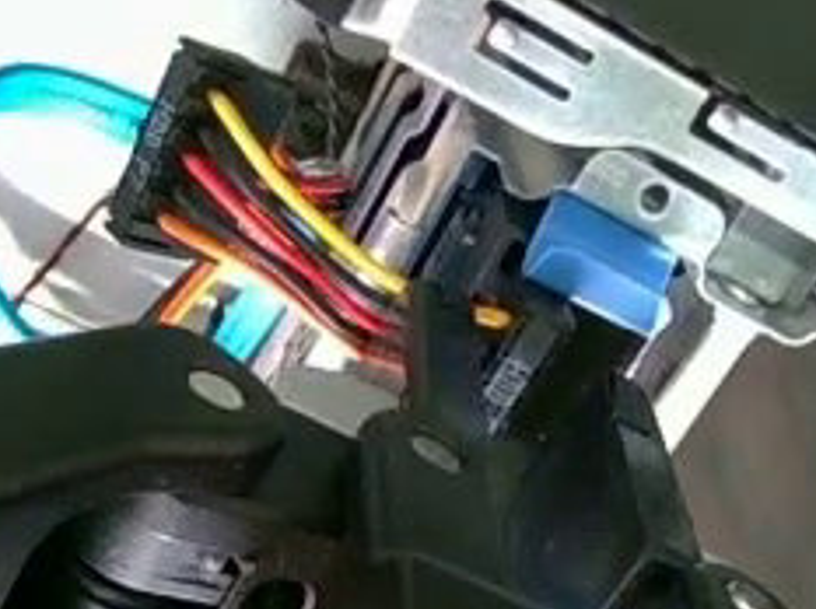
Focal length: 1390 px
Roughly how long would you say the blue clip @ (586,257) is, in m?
Best guess, 0.016 m.
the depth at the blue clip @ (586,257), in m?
I'd estimate 0.150 m.
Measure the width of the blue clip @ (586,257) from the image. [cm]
Around 1.0 cm, I'd say.
